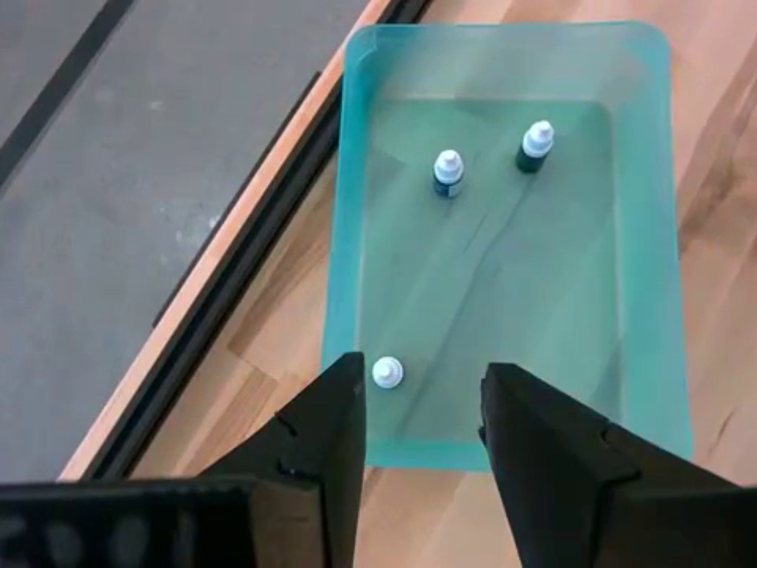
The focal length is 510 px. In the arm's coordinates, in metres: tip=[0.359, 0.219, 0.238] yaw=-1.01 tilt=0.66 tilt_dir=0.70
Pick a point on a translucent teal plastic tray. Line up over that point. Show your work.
Translucent teal plastic tray: at (631, 251)
Where the gripper would land: (439, 424)
Gap right in the image: about 0.128 m
Gap up in the image: about 0.106 m
Image right, in the arm's axes = (cos(yaw), sin(yaw)) = (cos(-1.01), sin(-1.01)) = (0.532, -0.847)
Image up, in the arm's axes = (-sin(yaw), cos(yaw)) = (0.847, 0.532)
Move = gap right * image right + gap up * image up = 0.128 * (0.532, -0.847) + 0.106 * (0.847, 0.532) = (0.158, -0.052) m
Target = tip + move = (0.359, 0.219) + (0.158, -0.052) = (0.517, 0.167) m
Length of the move = sqrt(0.158^2 + (-0.052)^2) = 0.166 m
Lined up to begin with (within 0.02 m)? 0.166 >= 0.02, so no
